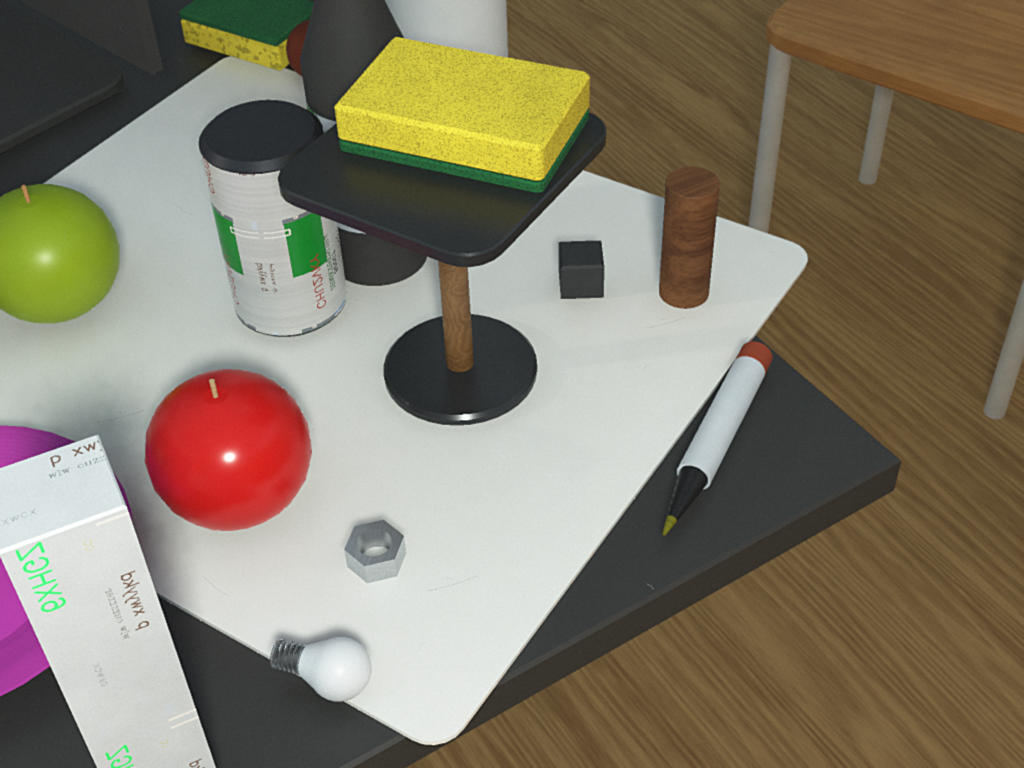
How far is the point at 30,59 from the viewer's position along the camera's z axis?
1.002 metres

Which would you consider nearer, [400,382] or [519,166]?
[519,166]

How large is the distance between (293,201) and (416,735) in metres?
0.250

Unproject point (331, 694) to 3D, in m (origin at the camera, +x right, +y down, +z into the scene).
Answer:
(-0.079, 0.136, 0.599)

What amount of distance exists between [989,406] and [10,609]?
147.5 cm

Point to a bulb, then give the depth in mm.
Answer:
(326,665), 597 mm

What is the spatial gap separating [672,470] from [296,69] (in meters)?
0.438

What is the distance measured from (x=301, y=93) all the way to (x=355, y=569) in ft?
1.431

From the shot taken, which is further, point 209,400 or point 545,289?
point 545,289

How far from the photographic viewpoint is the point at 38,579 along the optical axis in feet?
1.491

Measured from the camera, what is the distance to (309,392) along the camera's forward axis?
756 millimetres

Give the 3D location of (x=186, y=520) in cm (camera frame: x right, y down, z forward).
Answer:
(-15.7, 6.6, 66.2)

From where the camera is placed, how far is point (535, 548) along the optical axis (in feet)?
2.209

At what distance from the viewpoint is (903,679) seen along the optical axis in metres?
1.553

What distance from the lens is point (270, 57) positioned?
98.8 centimetres

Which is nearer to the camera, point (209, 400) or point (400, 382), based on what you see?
point (209, 400)

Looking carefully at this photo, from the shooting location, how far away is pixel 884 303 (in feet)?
6.604

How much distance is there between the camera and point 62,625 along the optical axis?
47.3cm

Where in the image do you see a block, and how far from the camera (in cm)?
[581,269], 78.9 cm
